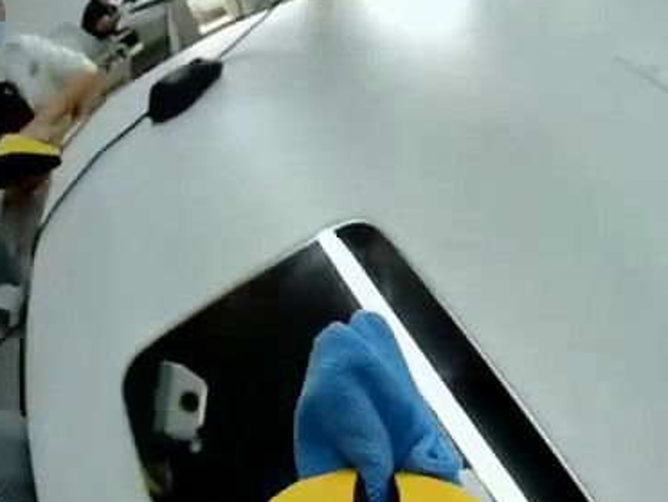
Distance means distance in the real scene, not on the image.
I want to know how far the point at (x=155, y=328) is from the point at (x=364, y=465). around 14.5cm
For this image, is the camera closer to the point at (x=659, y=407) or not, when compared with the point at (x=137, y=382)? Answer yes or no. yes
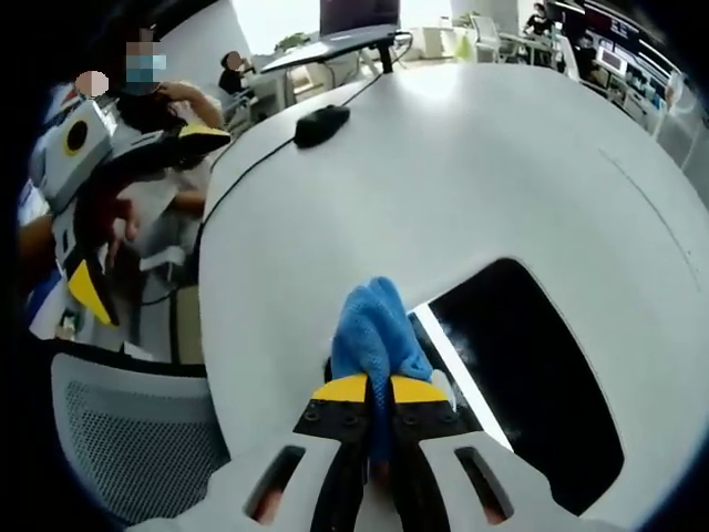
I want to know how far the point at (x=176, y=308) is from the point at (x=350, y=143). around 174.4cm
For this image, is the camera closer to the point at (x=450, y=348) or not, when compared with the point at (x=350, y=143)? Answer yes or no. yes
